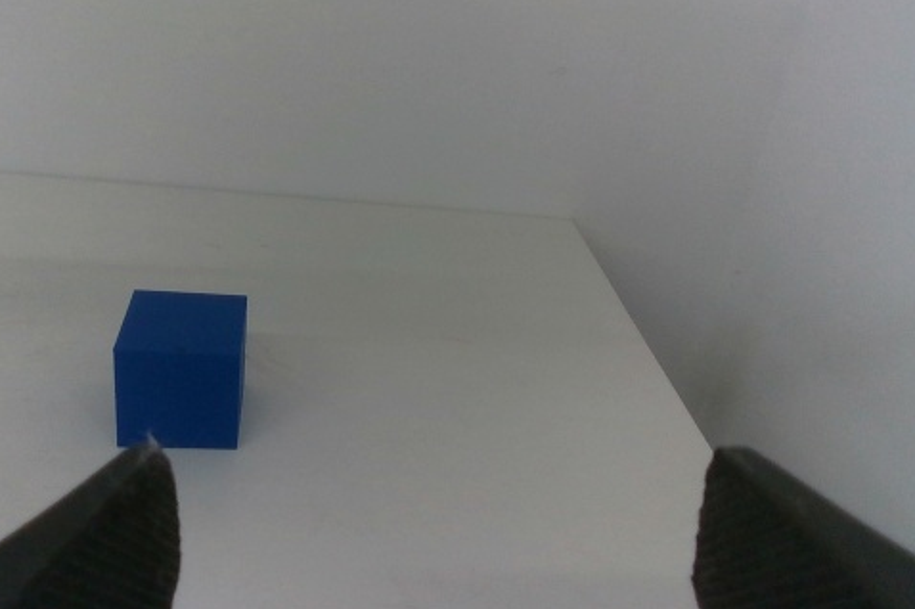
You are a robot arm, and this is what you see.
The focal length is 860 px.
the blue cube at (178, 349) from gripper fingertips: 26.1 cm
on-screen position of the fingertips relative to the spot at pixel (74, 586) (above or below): above
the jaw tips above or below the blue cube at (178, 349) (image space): below
